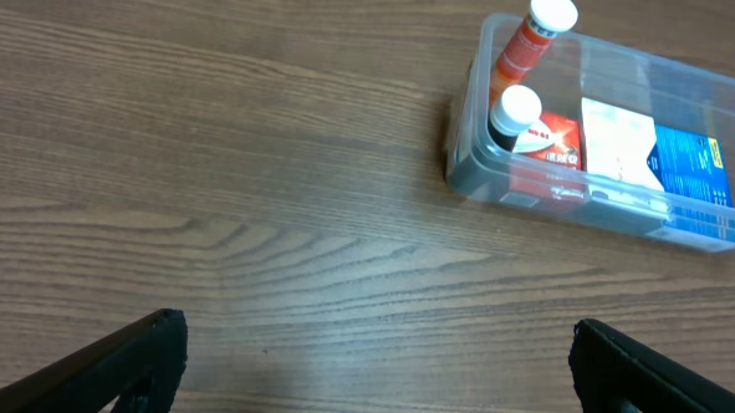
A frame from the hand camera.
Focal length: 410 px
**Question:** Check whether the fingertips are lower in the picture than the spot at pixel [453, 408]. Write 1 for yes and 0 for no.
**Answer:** 0

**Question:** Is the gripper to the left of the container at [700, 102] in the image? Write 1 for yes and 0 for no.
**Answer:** 1

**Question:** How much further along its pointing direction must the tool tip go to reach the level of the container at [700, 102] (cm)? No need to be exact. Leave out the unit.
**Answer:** 30

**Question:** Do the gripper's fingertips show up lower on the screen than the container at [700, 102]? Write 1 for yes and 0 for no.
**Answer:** 1

